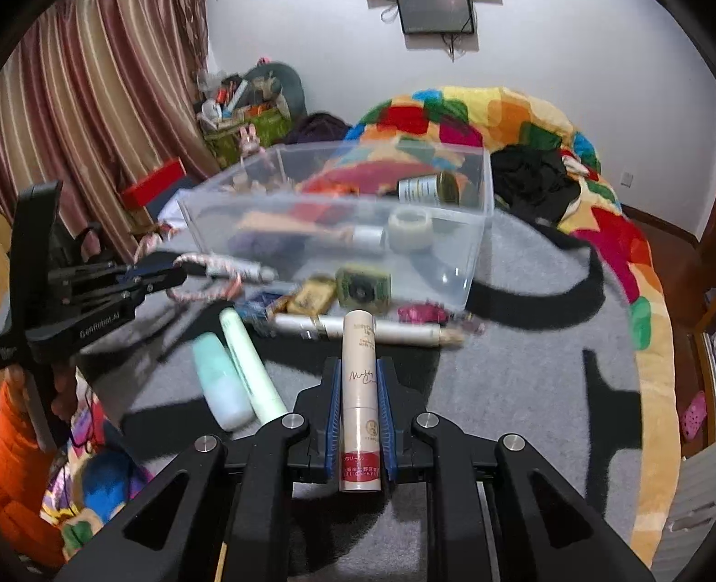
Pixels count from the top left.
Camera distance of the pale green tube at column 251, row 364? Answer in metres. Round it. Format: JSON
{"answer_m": 0.15}
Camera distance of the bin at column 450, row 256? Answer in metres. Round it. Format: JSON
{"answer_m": 0.16}
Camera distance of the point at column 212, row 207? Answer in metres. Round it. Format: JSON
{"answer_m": 0.21}
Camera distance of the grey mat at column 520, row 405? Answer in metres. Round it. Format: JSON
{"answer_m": 0.13}
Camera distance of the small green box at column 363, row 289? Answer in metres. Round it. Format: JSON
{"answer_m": 0.19}
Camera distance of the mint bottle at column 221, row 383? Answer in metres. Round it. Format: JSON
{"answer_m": 0.14}
